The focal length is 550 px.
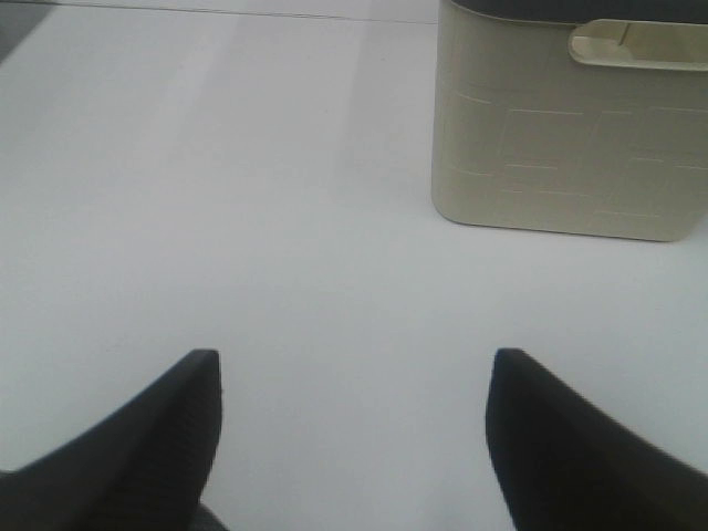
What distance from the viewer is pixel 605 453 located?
0.257 ft

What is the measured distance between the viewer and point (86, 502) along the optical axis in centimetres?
6.5

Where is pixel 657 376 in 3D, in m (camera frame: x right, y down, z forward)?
(0.210, 0.090, 0.387)

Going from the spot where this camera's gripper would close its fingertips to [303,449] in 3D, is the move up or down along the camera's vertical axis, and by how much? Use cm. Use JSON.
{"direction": "down", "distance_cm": 9.9}

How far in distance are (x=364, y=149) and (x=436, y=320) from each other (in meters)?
0.199

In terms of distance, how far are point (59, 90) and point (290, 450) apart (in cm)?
46.5

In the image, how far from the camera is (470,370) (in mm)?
392

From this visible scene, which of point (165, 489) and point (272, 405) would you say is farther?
point (272, 405)

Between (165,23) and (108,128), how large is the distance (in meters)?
0.202

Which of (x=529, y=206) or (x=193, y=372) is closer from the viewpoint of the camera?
(x=193, y=372)

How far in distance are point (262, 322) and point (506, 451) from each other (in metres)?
0.319

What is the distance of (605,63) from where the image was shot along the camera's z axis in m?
0.318

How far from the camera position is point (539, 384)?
0.327 feet

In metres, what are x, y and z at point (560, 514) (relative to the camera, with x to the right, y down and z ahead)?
(0.032, 0.041, 0.086)

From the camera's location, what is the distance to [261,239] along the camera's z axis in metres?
0.463

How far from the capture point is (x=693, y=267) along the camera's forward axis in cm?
44.6

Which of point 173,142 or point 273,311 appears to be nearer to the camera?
point 273,311

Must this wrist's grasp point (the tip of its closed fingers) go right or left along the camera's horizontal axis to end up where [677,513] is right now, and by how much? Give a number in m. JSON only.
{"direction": "right", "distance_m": 0.036}

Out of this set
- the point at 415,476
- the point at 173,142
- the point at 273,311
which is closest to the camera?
the point at 415,476

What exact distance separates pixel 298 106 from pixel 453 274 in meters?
0.257

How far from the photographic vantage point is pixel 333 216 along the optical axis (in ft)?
1.579

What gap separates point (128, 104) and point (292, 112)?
0.169 metres

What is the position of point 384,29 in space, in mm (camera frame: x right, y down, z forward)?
(37, -265, 678)

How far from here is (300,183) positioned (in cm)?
50.6

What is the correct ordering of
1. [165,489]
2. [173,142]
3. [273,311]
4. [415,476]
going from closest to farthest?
1. [165,489]
2. [415,476]
3. [273,311]
4. [173,142]

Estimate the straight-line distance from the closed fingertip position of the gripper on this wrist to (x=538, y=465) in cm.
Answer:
4.1

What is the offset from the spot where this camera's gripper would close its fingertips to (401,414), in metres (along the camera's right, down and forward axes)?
(0.031, 0.081, 0.251)
